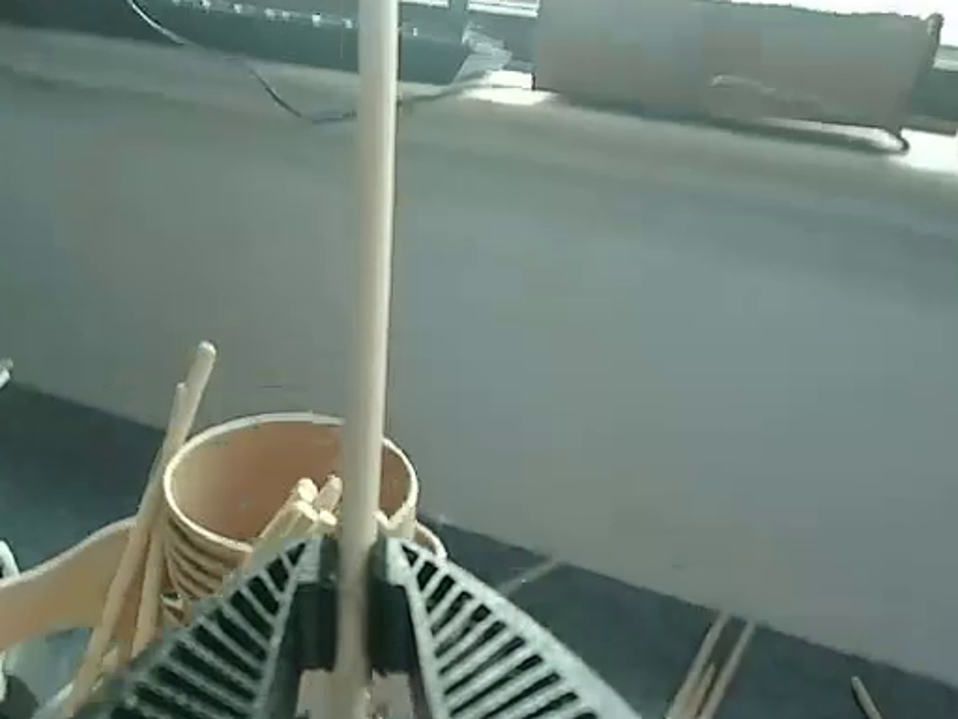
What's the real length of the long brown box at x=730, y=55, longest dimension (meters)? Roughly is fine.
Probably 0.18 m.
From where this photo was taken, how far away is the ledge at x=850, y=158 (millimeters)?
The camera is 410 mm from the ledge at x=850, y=158.
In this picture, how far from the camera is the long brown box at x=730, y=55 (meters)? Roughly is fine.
About 0.42 m from the camera.
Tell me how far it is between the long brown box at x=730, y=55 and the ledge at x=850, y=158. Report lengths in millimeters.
Estimated: 77 mm.
